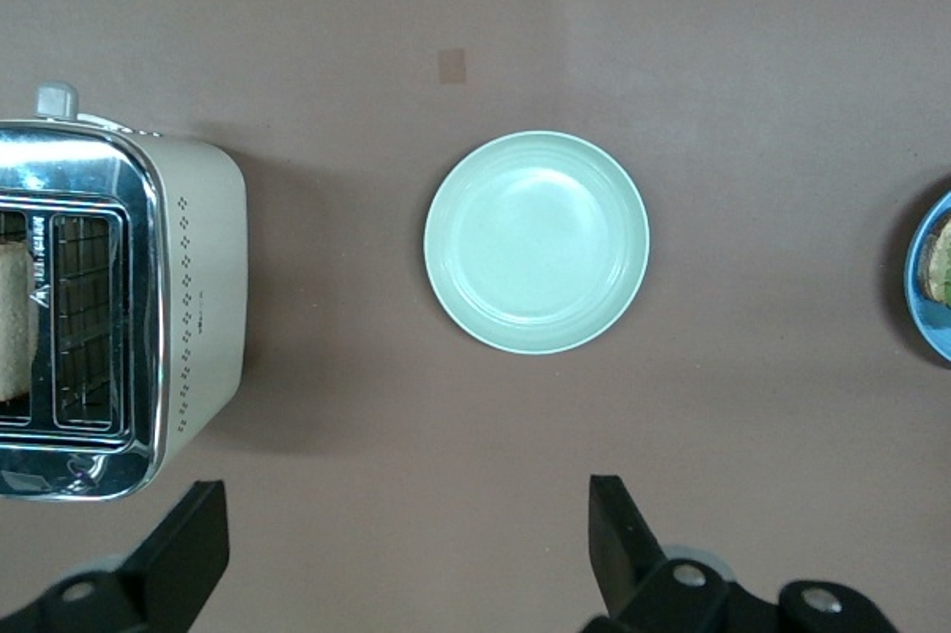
**Question:** To centre the steel toaster in a zoomed-in view, which direction should the view window pan, left or right?
Options: right | left
**Answer:** left

**Question:** Which side of the steel toaster do I nudge, left or right, so it ends up farther from the middle of the image?
Options: left | right
**Answer:** right

